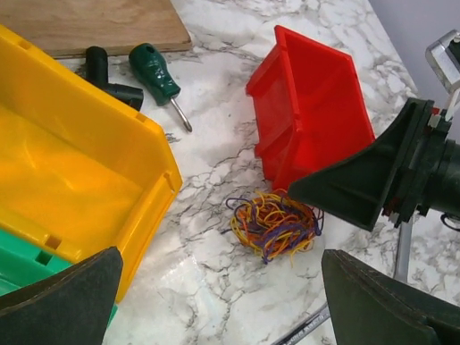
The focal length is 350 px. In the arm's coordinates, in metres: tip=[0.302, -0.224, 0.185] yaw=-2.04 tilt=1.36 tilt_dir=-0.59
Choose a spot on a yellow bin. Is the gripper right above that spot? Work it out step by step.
Yellow bin: pixel (39, 166)
Spot straight below the gripper: (130, 318)
Offset right in the image ≈ -0.091 m
Offset up in the image ≈ 0.112 m
Image right, in the arm's axes = (cos(yaw), sin(yaw)) = (cos(-2.04), sin(-2.04)) = (-0.452, -0.892)
Image up, in the arm's axes = (-sin(yaw), cos(yaw)) = (0.892, -0.452)
Move = offset right · image right + offset up · image up = -0.091 · (-0.452, -0.892) + 0.112 · (0.892, -0.452) = (0.141, 0.031) m
Target = tip + move = (0.302, -0.224) + (0.141, 0.031) = (0.443, -0.193) m
Distance to move = √(0.141² + 0.031²) = 0.144 m
Lined up (within 0.02 m)? 0.144 ≥ 0.02, so no
